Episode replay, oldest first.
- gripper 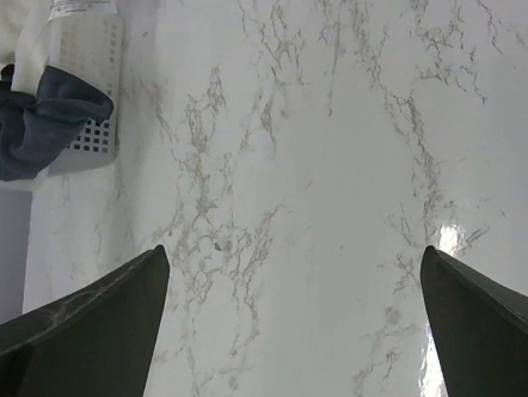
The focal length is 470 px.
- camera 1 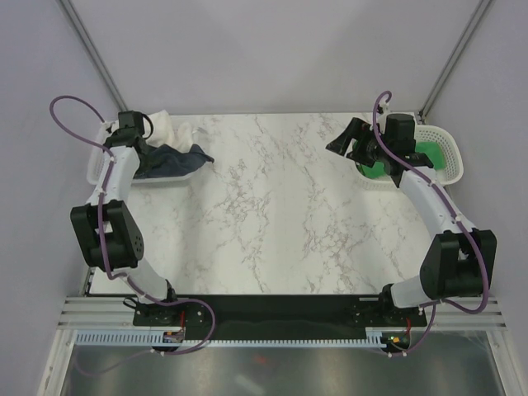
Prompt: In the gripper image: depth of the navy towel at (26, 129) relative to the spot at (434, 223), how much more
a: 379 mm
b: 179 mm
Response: b

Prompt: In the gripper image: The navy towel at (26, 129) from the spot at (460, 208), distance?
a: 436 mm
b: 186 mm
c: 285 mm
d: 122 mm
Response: a

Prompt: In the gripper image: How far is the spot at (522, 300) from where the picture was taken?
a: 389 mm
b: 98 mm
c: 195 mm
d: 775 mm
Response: b

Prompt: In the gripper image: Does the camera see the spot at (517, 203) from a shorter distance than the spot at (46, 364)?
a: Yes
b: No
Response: b

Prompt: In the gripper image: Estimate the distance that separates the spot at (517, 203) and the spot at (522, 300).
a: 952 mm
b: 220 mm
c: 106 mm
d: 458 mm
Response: b

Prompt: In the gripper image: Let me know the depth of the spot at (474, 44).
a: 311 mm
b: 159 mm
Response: a

